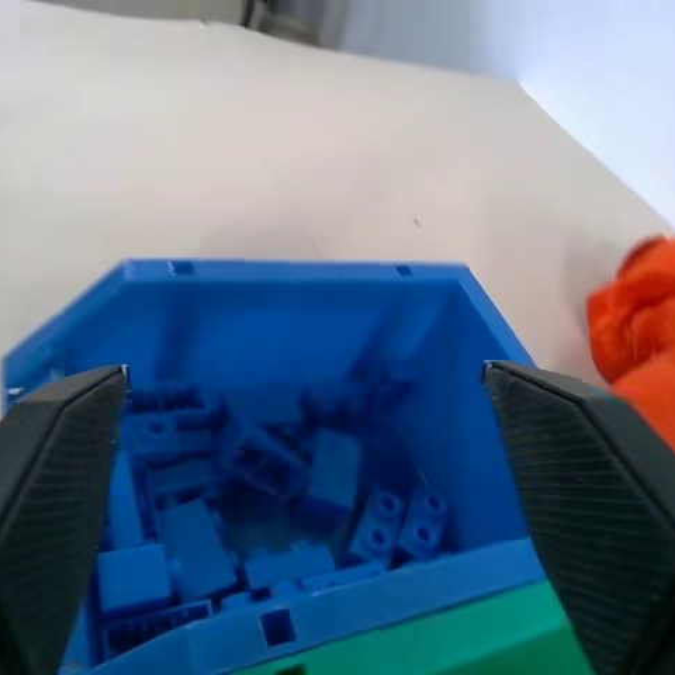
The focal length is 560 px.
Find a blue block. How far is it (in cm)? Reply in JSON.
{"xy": [135, 575], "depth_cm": 15.6}
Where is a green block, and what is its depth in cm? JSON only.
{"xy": [473, 650], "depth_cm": 12.7}
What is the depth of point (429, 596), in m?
0.13
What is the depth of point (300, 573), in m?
0.20
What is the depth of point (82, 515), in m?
0.08
